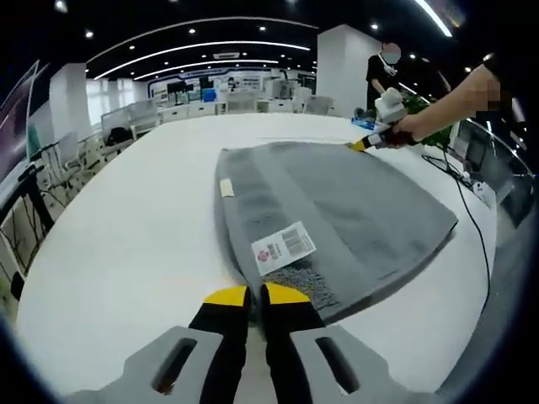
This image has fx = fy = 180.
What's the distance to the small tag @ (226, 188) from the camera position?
24.0 centimetres or so.

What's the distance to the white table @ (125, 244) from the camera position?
15.3 centimetres or so.

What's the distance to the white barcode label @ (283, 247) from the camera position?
14.5 centimetres or so.

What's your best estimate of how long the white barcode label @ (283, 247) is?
It measures roughly 4.9 centimetres.

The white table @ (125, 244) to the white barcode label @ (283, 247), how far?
Just about 17.2 centimetres.

